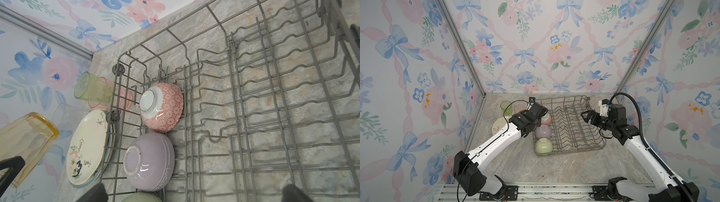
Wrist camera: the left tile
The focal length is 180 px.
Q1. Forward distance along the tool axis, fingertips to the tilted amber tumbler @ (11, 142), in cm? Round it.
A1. around 16 centimetres

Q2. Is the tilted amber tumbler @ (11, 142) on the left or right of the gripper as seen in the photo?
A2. left

